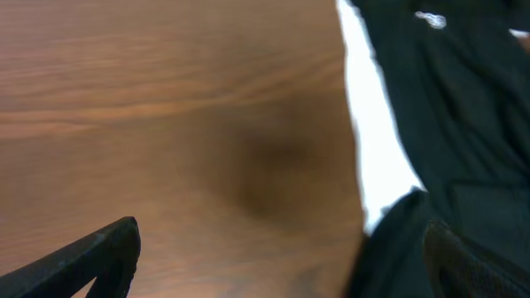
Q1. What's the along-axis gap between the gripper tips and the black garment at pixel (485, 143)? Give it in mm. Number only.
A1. 208

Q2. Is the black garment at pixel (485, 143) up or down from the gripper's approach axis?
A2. down

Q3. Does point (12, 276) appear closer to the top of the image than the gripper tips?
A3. no

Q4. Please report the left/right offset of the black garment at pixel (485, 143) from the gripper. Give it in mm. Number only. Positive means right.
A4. 220

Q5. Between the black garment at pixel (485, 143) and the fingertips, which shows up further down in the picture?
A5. the fingertips

